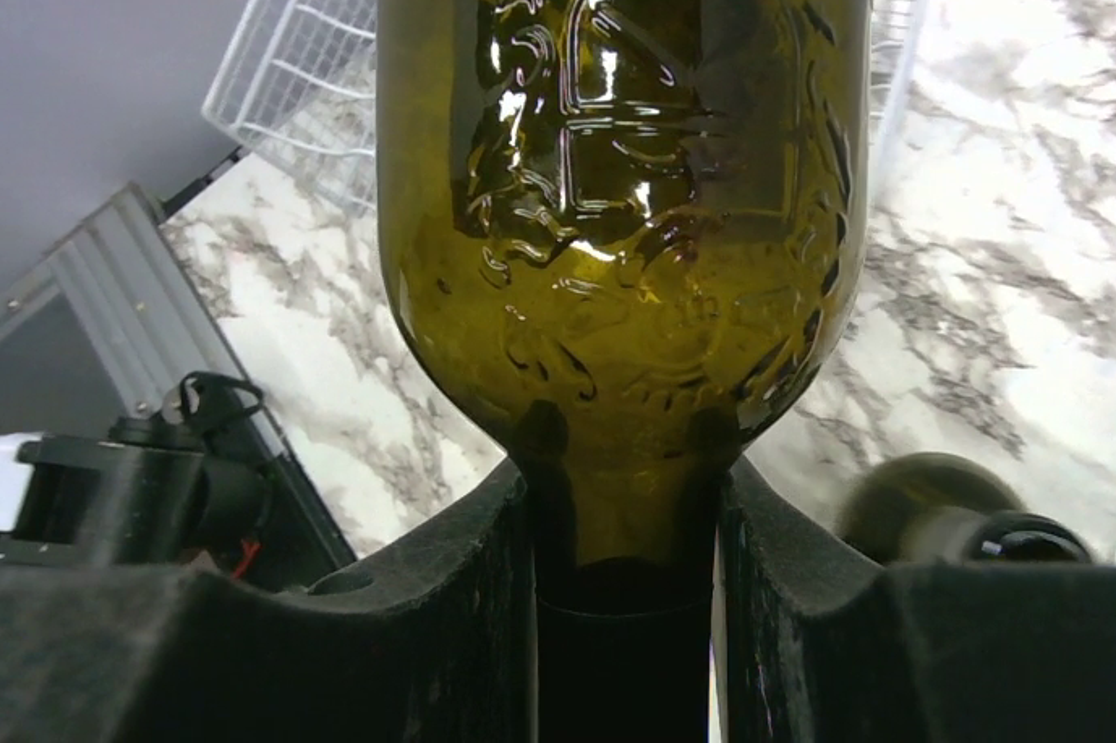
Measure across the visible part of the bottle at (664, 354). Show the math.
Physical size: about 6.9 cm
Endpoints: (412, 354), (830, 354)
Size in pixels = 830 - 412 = 418 px
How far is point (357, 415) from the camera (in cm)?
50.3
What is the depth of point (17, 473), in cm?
35.6
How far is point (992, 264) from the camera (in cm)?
45.0
